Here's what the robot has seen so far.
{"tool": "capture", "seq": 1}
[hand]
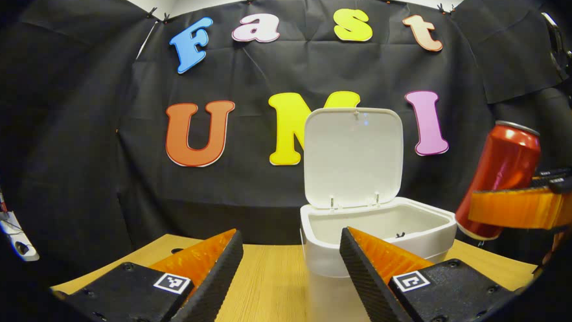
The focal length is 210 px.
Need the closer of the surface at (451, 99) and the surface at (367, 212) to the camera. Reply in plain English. Looking at the surface at (451, 99) and the surface at (367, 212), what sits nearer the lens is the surface at (367, 212).
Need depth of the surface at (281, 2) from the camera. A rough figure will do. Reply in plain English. The surface at (281, 2) lies at roughly 69 cm from the camera.
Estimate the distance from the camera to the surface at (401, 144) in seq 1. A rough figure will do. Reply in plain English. The distance from the camera to the surface at (401, 144) in seq 1 is 32 cm.
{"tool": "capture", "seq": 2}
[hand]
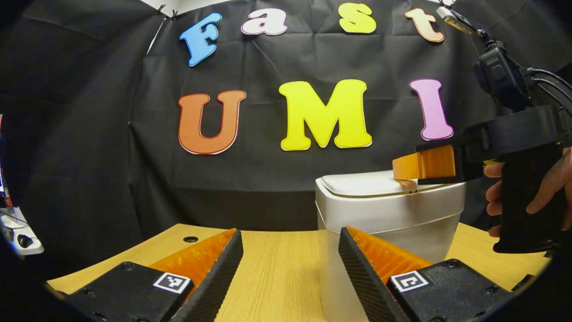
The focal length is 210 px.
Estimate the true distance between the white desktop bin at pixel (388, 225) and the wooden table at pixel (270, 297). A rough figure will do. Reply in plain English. A straight line from the white desktop bin at pixel (388, 225) to the wooden table at pixel (270, 297) would be 30 cm long.
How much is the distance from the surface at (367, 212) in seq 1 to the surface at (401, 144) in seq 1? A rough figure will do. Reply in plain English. From the surface at (367, 212) in seq 1 to the surface at (401, 144) in seq 1 it is 15 cm.
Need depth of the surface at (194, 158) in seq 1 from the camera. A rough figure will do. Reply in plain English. The range from the camera to the surface at (194, 158) in seq 1 is 68 cm.
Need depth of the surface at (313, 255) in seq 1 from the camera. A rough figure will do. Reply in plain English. The distance from the camera to the surface at (313, 255) in seq 1 is 19 cm.
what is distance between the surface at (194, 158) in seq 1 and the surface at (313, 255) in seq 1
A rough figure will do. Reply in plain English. The straight-line distance between the surface at (194, 158) in seq 1 and the surface at (313, 255) in seq 1 is 61 cm.
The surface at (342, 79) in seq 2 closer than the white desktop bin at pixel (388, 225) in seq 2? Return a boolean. False
